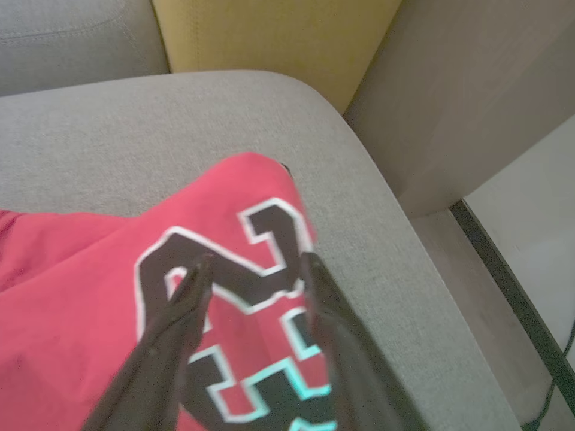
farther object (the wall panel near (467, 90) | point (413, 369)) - the wall panel near (467, 90)
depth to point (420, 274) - 8.8 in
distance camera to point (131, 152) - 8.7 in
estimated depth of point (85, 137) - 8.7 in
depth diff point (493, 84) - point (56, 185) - 7.1 in
